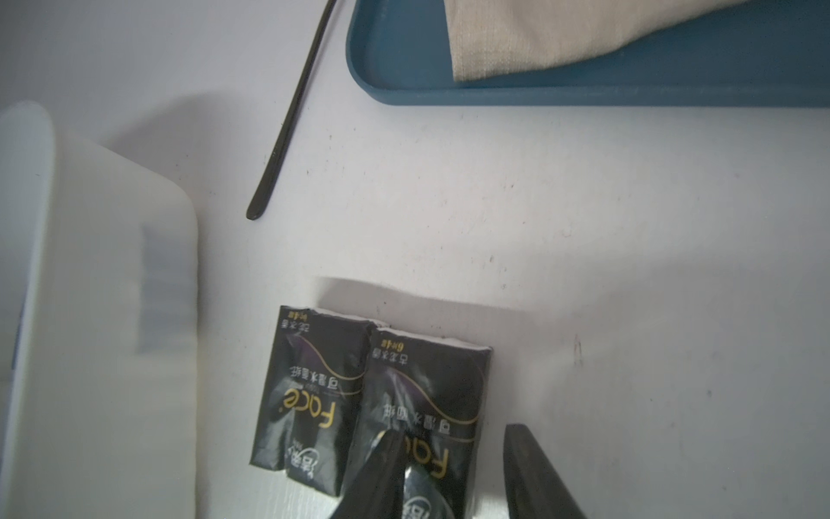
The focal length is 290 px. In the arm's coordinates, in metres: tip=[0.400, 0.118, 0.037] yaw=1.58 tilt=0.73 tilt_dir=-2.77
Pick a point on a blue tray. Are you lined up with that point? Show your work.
Blue tray: pixel (750, 55)
Spot straight below the gripper: (442, 433)
Gap right in the image: about 0.107 m
Gap up in the image: about 0.121 m
Image right, in the arm's axes = (cos(yaw), sin(yaw)) = (cos(1.58), sin(1.58)) = (-0.009, 1.000)
Image up, in the arm's axes = (-sin(yaw), cos(yaw)) = (-1.000, -0.009)
Move = gap right * image right + gap up * image up = 0.107 * (-0.009, 1.000) + 0.121 * (-1.000, -0.009) = (-0.122, 0.106) m
Goal = tip + move = (0.400, 0.118) + (-0.122, 0.106) = (0.278, 0.224) m
Length of the move = sqrt((-0.122)^2 + 0.106^2) = 0.162 m
Lined up (within 0.02 m)? 0.162 >= 0.02, so no
